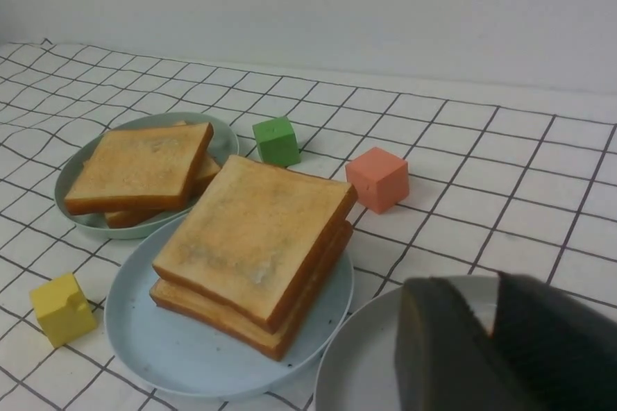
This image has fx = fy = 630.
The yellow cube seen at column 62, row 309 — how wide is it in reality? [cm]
3.7 centimetres
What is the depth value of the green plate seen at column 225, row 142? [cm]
63.0 centimetres
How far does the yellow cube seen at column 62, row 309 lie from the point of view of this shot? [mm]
463 millimetres
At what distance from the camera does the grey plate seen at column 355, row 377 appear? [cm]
39.6 centimetres
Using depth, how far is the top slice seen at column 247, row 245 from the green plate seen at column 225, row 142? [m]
0.202 metres
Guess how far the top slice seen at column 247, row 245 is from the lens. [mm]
445 millimetres
